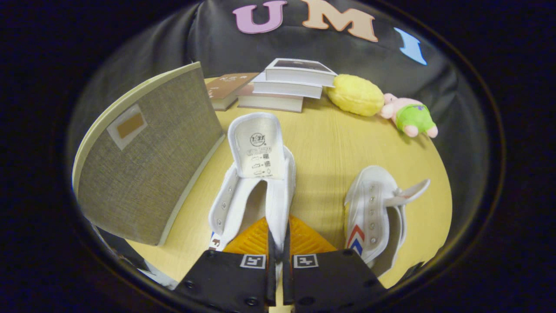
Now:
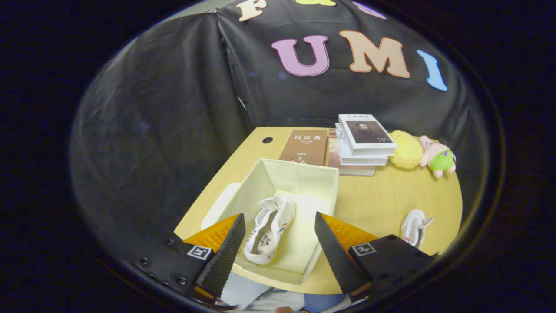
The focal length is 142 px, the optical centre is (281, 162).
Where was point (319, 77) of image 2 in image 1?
[271, 34]
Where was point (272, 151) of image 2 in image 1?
hidden
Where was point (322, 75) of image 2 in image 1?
[274, 32]
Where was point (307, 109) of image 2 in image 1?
[252, 63]
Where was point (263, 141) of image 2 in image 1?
hidden
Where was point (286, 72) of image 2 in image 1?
[239, 32]
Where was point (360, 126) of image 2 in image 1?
[293, 62]
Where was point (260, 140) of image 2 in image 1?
hidden
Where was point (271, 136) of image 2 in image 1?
hidden
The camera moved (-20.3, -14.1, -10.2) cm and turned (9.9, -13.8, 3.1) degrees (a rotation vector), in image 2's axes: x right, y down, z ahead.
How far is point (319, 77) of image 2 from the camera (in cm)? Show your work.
Match in image 1: (271, 34)
Lens distortion: too large to triangulate
Depth by eye ≈ 66.3 cm
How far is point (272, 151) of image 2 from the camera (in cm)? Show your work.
Match in image 1: hidden, so can't triangulate
Depth by eye ≈ 68.5 cm
